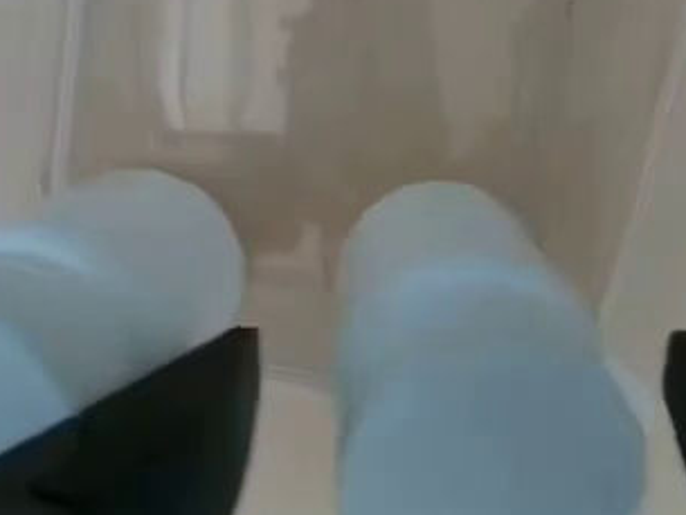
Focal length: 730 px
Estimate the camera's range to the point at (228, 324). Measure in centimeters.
14 cm
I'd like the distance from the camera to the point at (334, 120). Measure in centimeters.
15 cm
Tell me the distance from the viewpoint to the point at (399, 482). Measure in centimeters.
8 cm
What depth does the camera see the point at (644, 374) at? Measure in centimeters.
16 cm
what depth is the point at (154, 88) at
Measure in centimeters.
15 cm
